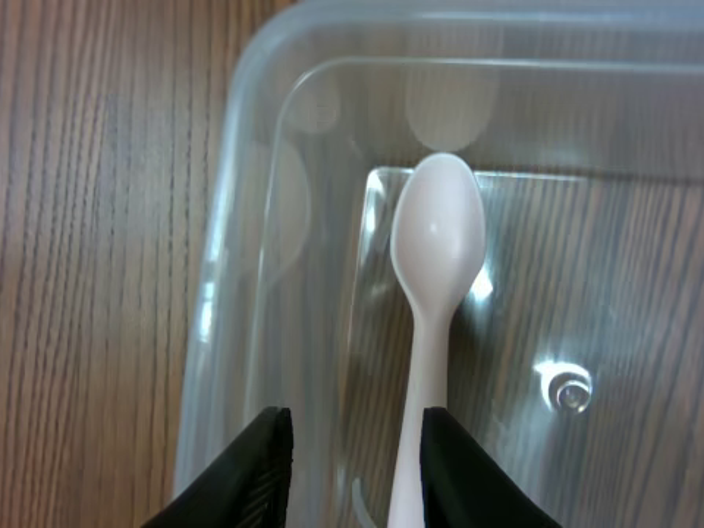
As seen in the photo, which lies farther from the camera: pixel (135, 101) or pixel (688, 251)? Answer in a sentence.
Answer: Pixel (135, 101) is deeper.
What's the distance to pixel (317, 182) from the camera position (inches)? Roughly is fine. Tell me briefly.
Answer: Looks like 7 inches.
Pixel (22, 431) and pixel (62, 33): distance (inches)? Roughly is fine. Tell me briefly.
Answer: Looks like 7 inches.
Need depth of pixel (691, 339) from the camera. (in inches) Roughly is fine. Tell me briefly.
Answer: Close to 7 inches.
What's the depth to pixel (22, 431) (inches)? Roughly is fine. Tell me briefly.
Answer: 8 inches.
distance camera pixel (62, 33)
(in inches) Roughly is fine. Tell me briefly.
Answer: Maybe 8 inches.
Now find how far pixel (317, 182) is from pixel (165, 33). (in inches) Roughly is fine. Tell me briefly.
Answer: Estimated: 4 inches.
Give me the range from the camera to pixel (165, 33). (in inches) Roughly is fine. Answer in a sentence.
Answer: It's roughly 8 inches from the lens.
